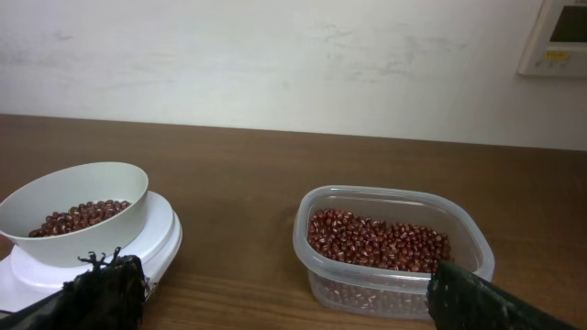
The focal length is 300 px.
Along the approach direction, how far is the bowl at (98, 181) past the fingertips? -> 8.5in
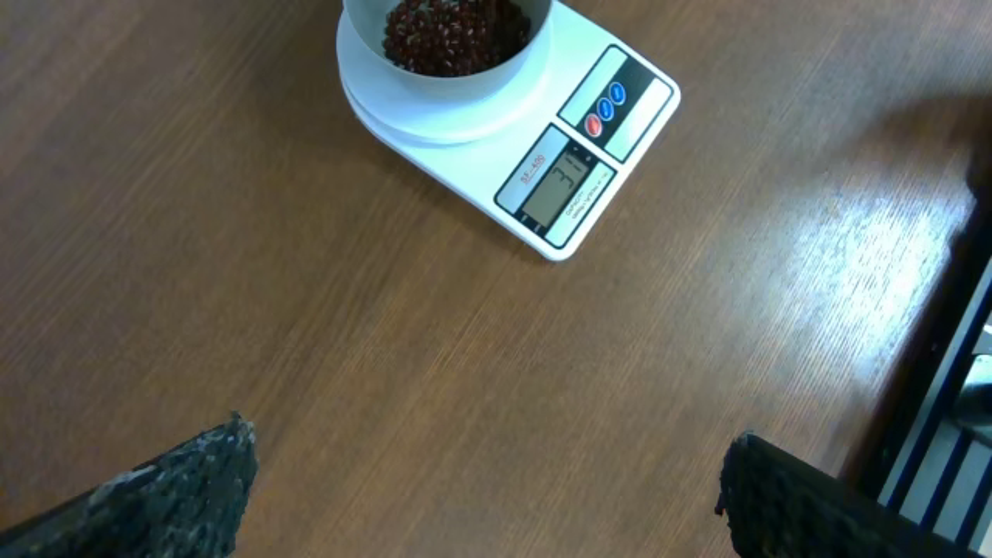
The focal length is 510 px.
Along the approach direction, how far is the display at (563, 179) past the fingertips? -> 10.0in
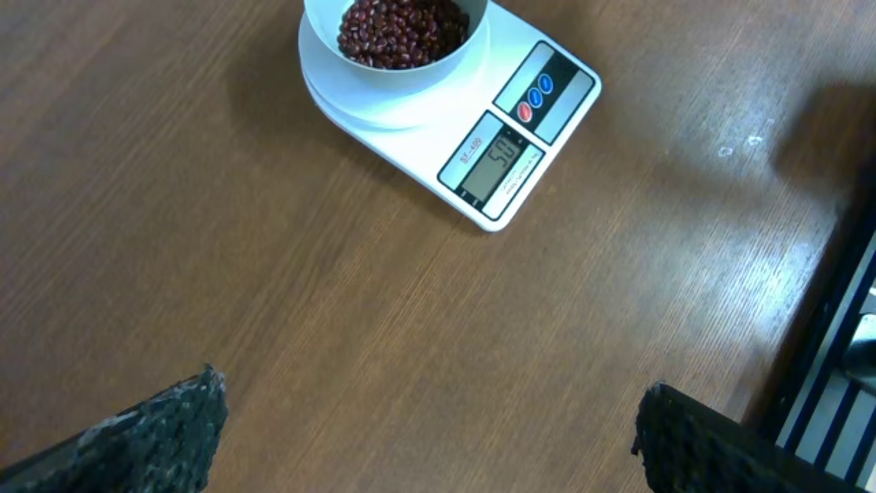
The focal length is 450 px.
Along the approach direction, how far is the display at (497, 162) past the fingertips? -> 10.0in
